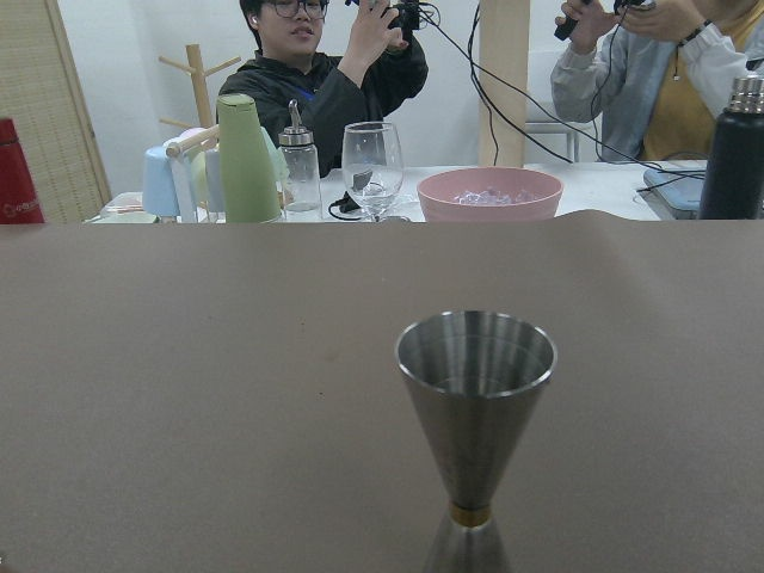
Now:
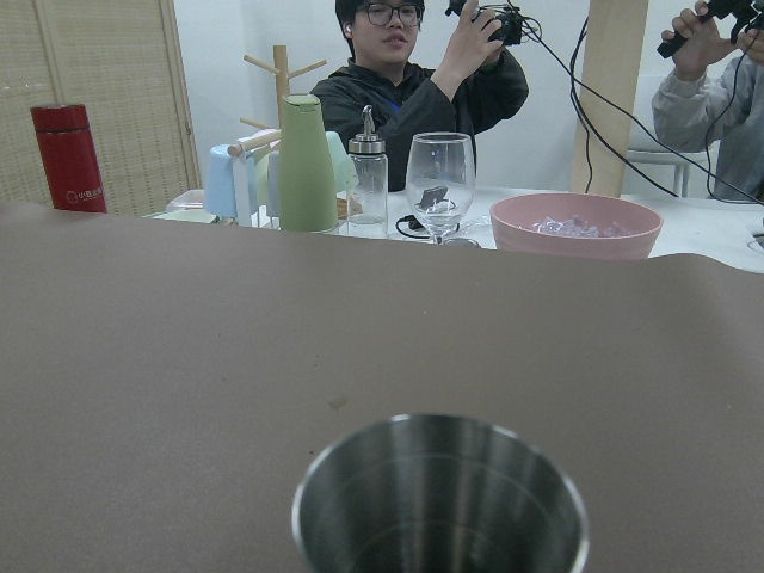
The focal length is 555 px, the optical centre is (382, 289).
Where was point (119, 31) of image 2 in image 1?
[7, 35]
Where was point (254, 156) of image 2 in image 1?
[189, 156]
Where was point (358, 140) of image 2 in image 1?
[287, 133]
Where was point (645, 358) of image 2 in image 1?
[564, 294]
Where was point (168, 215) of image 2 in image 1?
[107, 219]
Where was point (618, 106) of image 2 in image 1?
[513, 85]
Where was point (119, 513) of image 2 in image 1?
[180, 460]
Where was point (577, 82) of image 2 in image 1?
[475, 66]
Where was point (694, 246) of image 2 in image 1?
[590, 203]
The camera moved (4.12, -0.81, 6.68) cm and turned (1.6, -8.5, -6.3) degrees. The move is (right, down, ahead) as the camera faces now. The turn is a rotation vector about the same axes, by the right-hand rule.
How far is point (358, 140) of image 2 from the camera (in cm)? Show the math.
In image 1: (287, 133)
Lens distortion: small
Without the rotation = (287, 133) rotated by (-1.6, 8.5, 6.3) degrees = (387, 147)
Parallax in x = 387 − 358 = 29 px
Pixels from centre = 387 − 382 = 5 px
Depth = (focal length × move right − pixels from centre × move ahead) ÷ parallax = (555 × 4.12 − 5 × 6.68) ÷ 29 = (2286.6 − 33.4) ÷ 29 = 2253.2 ÷ 29 = 77.7 cm
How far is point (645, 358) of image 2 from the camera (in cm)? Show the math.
In image 1: (564, 294)
Lens distortion: small
Without the rotation = (564, 294) rotated by (-1.6, 8.5, 6.3) degrees = (658, 336)
Parallax in y = 336 − 358 = -22 px
Pixels from centre = 336 − 289 = 47 px
Depth = (focal length × move down − pixels from centre × move ahead) ÷ parallax = (555 × (-0.81) − 47 × 6.68) ÷ (-22) = (-449.55 − 313.96) ÷ (-22) = -763.51 ÷ (-22) = 34.7 cm
